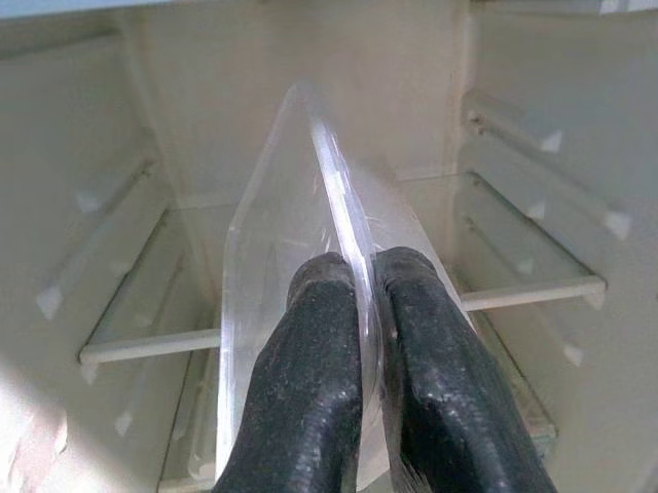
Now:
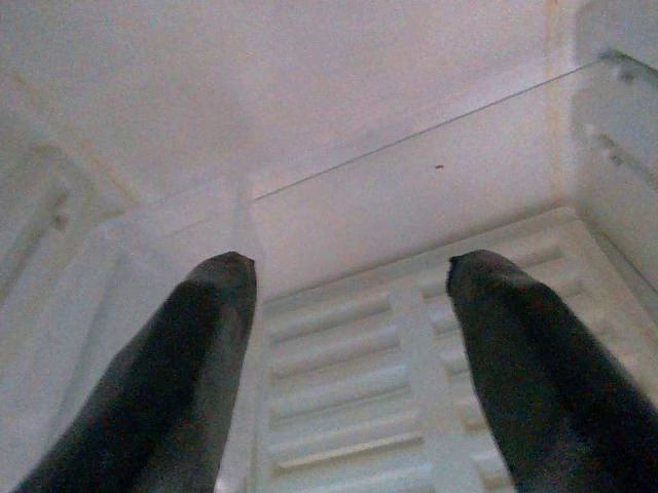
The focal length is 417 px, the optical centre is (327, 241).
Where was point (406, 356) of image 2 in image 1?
hidden
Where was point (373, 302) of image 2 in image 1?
hidden
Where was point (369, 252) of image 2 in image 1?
hidden
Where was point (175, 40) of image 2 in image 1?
[262, 104]
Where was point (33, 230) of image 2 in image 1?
[147, 178]
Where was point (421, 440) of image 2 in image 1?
hidden
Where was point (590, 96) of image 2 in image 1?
[463, 192]
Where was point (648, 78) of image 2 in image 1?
[484, 185]
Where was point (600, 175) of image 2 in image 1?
[466, 239]
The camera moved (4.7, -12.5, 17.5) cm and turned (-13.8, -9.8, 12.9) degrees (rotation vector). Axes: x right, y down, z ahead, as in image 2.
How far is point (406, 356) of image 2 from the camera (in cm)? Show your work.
Same point in image 1: hidden, so can't triangulate
Depth by eye ~ 32.0 cm
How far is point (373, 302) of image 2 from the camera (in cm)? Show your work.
Same point in image 1: hidden, so can't triangulate
Depth by eye ~ 36.1 cm
